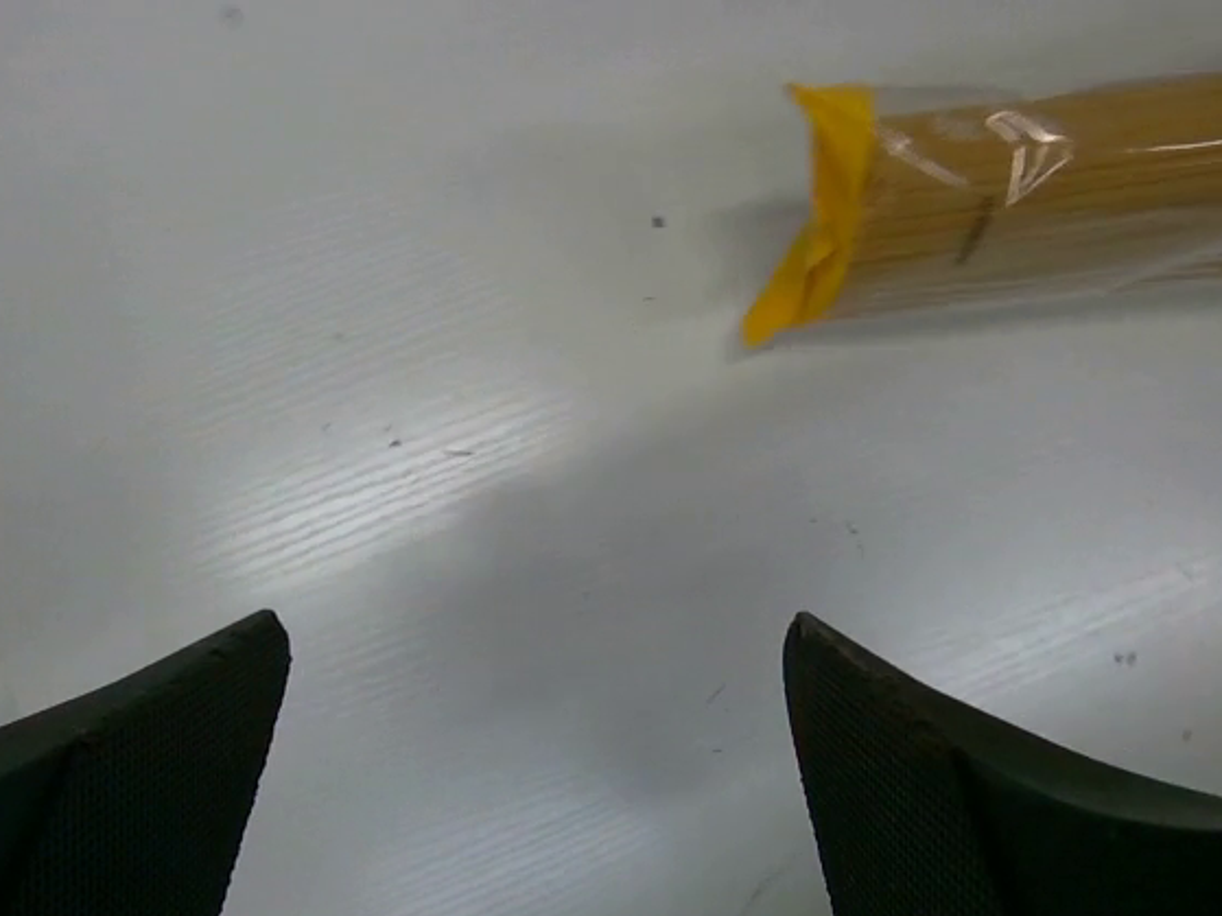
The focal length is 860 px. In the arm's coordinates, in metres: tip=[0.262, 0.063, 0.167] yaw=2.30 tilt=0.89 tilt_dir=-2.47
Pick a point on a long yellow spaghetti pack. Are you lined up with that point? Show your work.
Long yellow spaghetti pack: at (1111, 186)
Spot straight below the gripper: (519, 579)
Error right in the picture ≈ 0.148 m
Error up in the picture ≈ 0.105 m
Picture right, in the arm's axes = (cos(yaw), sin(yaw)) = (cos(2.30), sin(2.30)) = (-0.666, 0.746)
Picture up, in the arm's axes = (-sin(yaw), cos(yaw)) = (-0.746, -0.666)
Move = error right · picture right + error up · picture up = 0.148 · (-0.666, 0.746) + 0.105 · (-0.746, -0.666) = (-0.177, 0.040) m
New position = tip + move = (0.262, 0.063) + (-0.177, 0.040) = (0.085, 0.103) m
Length of the move = √((-0.177)² + 0.040²) = 0.181 m
Lined up (within 0.02 m)? 0.181 ≥ 0.02, so no
